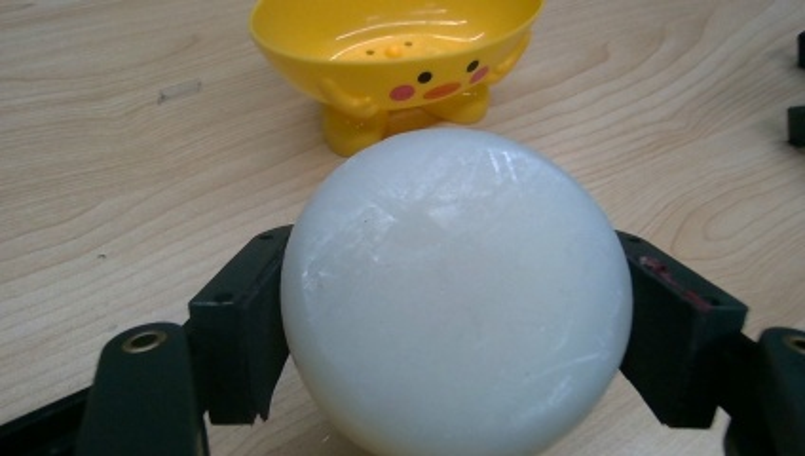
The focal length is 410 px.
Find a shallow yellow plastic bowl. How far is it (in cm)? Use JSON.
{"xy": [376, 48], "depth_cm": 20.0}
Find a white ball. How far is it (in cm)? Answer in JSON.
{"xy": [456, 285], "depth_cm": 6.6}
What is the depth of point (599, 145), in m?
0.21
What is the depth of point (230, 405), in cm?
6.8
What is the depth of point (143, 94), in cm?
20.4
